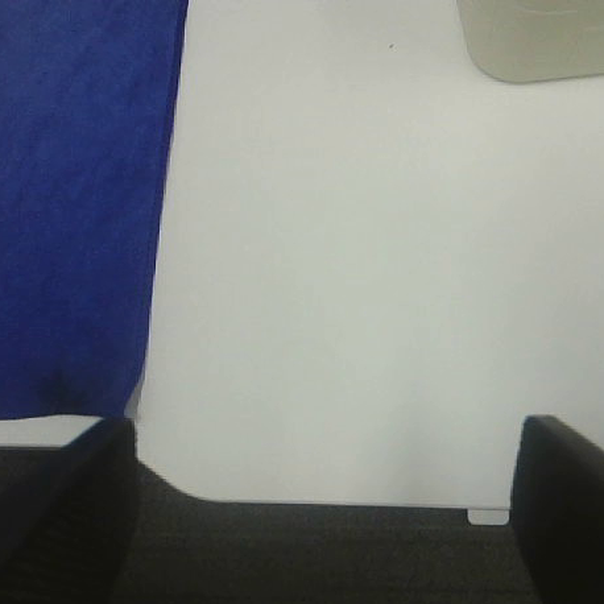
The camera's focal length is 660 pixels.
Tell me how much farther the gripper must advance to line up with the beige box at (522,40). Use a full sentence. Along the tool axis, the beige box sits beyond the tool tip by 11.0 in.
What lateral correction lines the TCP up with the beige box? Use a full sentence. The side-to-side move that centers the gripper on the beige box is 4.4 in right.
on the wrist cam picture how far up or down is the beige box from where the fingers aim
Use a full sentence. On the wrist cam picture, the beige box is away from where the fingers aim, vertically, by 2.8 in up.
